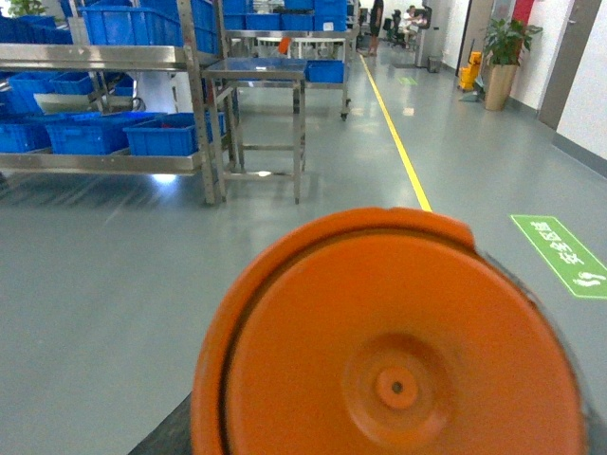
measured depth of point (122, 147) ... 90.8 inches
the round orange cap at pixel (394, 342)-point (565, 290) closer to camera ... the round orange cap at pixel (394, 342)
the round orange cap at pixel (394, 342) distance from point (565, 290) ... 78.6 inches
